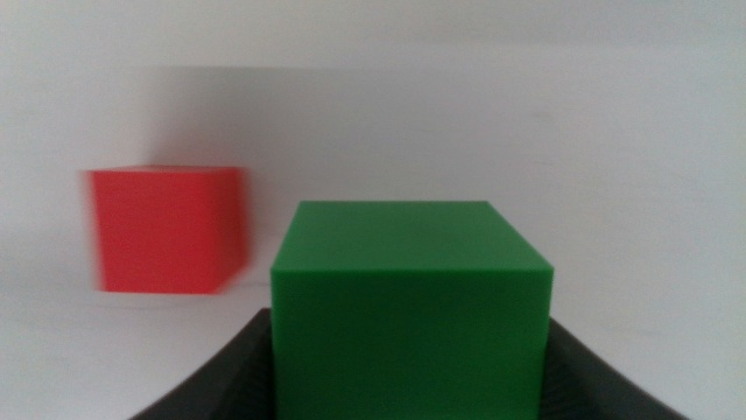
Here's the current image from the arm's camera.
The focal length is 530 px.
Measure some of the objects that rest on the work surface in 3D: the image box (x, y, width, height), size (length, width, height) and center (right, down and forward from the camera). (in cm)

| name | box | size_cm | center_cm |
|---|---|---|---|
| red cube | [89, 166, 159, 128] | [4.8, 4.3, 6.5] | [-7.9, 0.4, 22.8] |

